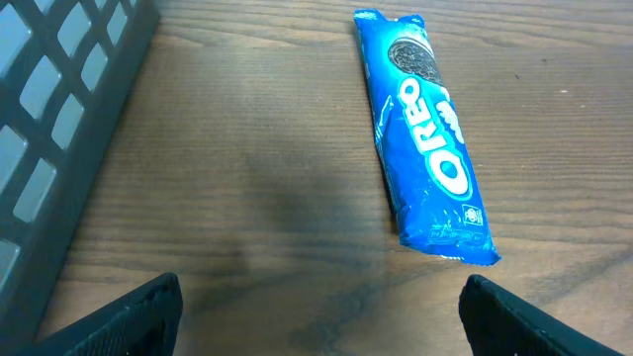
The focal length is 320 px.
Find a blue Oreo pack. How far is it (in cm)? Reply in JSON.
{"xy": [426, 129], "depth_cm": 19.8}
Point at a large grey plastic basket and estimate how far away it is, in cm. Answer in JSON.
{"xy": [49, 148], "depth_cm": 13.7}
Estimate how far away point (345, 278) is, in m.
0.178
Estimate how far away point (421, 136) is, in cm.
19.5
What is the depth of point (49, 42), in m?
0.131
